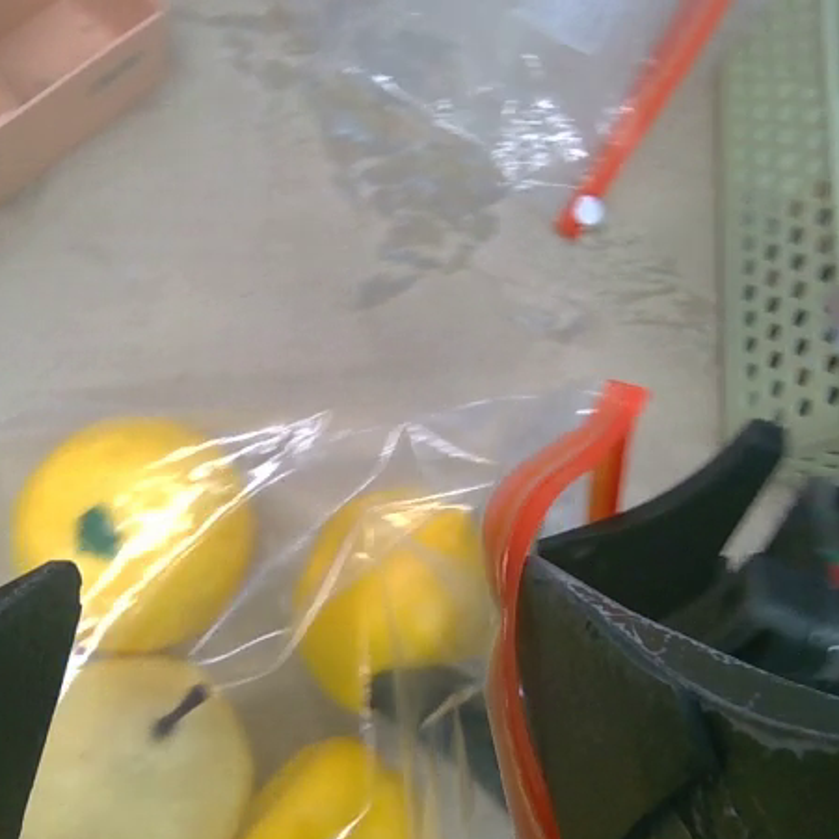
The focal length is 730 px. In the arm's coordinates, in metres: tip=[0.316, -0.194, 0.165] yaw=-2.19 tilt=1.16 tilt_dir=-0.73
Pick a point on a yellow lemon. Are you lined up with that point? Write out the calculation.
Yellow lemon: at (328, 823)
Spot straight below the gripper: (216, 630)
Gap right in the picture ≈ 0.031 m
Gap up in the picture ≈ -0.062 m
Picture right, in the arm's axes = (cos(yaw), sin(yaw)) = (cos(-2.19), sin(-2.19)) = (-0.580, -0.814)
Picture up, in the arm's axes = (-sin(yaw), cos(yaw)) = (0.814, -0.580)
Move = gap right * picture right + gap up * picture up = 0.031 * (-0.580, -0.814) + (-0.062) * (0.814, -0.580) = (-0.068, 0.011) m
Goal = tip + move = (0.316, -0.194) + (-0.068, 0.011) = (0.248, -0.183) m
Distance to move = sqrt((-0.068)^2 + 0.011^2) = 0.069 m
Lined up (within 0.02 m)? 0.069 >= 0.02, so no
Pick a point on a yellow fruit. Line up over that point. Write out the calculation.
Yellow fruit: at (133, 501)
Spot straight below the gripper: (216, 630)
Gap right in the picture ≈ -0.034 m
Gap up in the picture ≈ 0.038 m
Picture right, in the arm's axes = (cos(yaw), sin(yaw)) = (cos(-2.19), sin(-2.19)) = (-0.580, -0.814)
Picture up, in the arm's axes = (-sin(yaw), cos(yaw)) = (0.814, -0.580)
Move = gap right * picture right + gap up * picture up = -0.034 * (-0.580, -0.814) + 0.038 * (0.814, -0.580) = (0.051, 0.006) m
Goal = tip + move = (0.316, -0.194) + (0.051, 0.006) = (0.367, -0.188) m
Distance to move = sqrt(0.051^2 + 0.006^2) = 0.051 m
Lined up already (within 0.02 m)? 0.051 >= 0.02, so no
